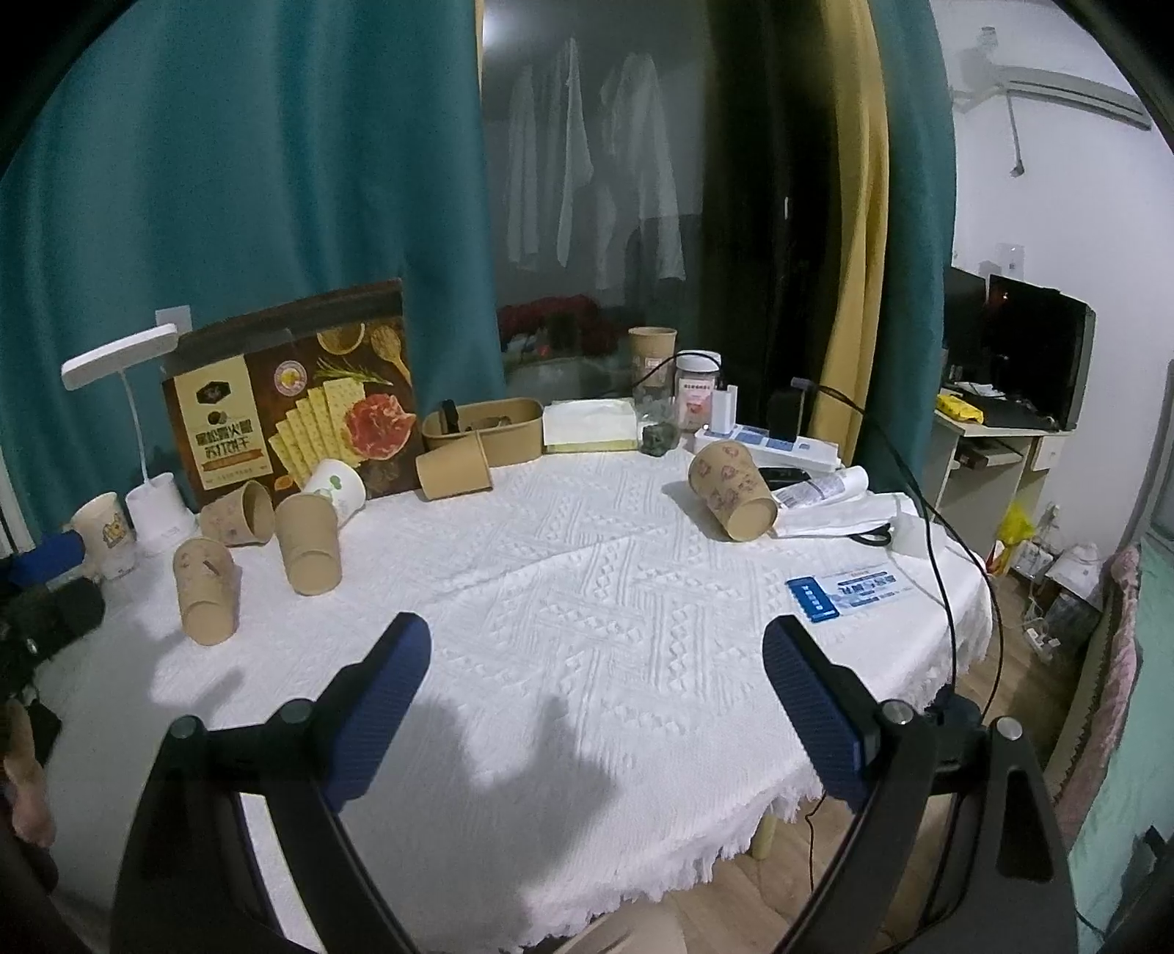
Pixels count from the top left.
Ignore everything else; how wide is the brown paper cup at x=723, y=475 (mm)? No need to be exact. approximately 58 millimetres
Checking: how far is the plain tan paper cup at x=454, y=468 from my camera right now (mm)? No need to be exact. approximately 499 millimetres
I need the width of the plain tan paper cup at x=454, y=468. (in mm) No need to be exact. approximately 81 millimetres
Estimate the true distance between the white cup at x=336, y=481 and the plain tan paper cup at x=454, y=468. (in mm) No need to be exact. approximately 139 millimetres
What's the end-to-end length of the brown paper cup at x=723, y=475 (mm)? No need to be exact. approximately 101 millimetres
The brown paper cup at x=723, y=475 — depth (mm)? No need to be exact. approximately 416 millimetres
